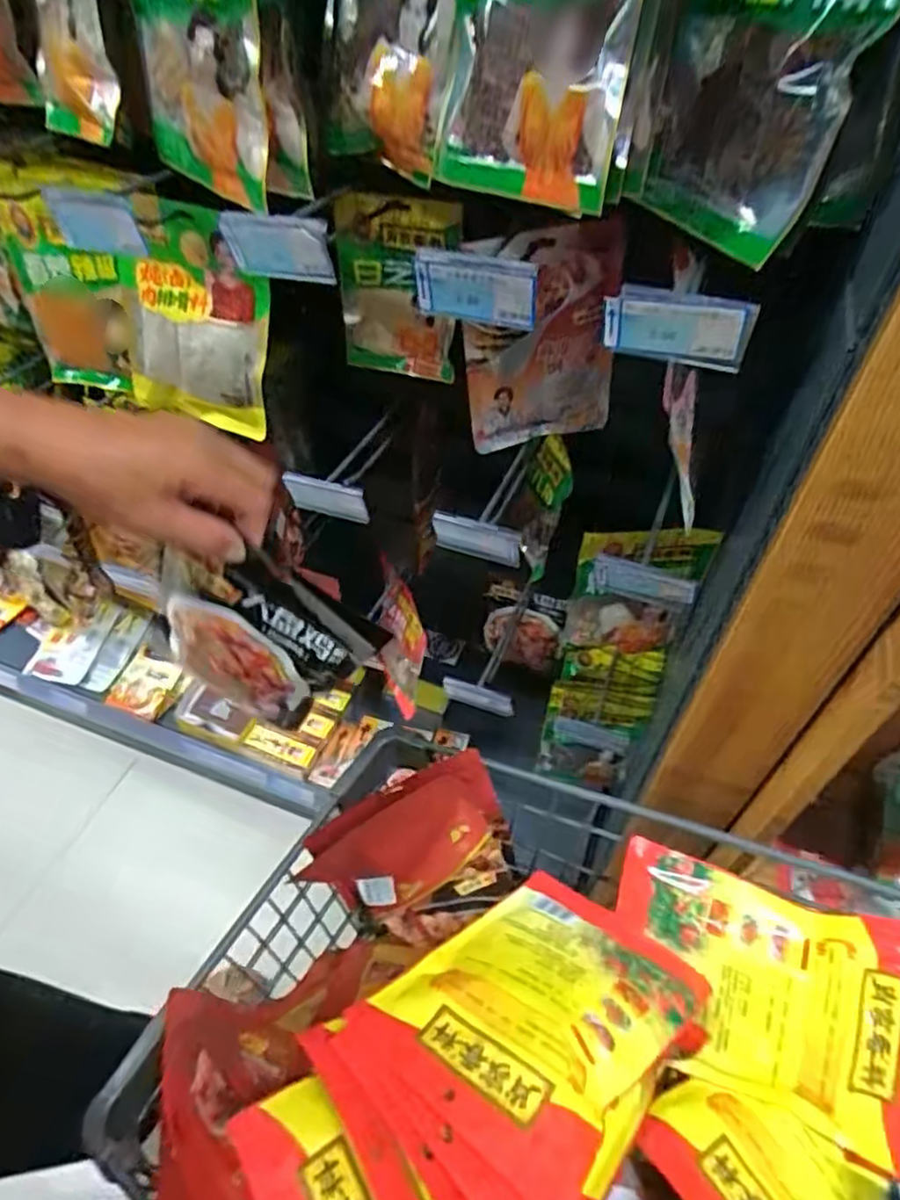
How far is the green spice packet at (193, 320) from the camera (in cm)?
66.4
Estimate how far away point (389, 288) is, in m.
0.68
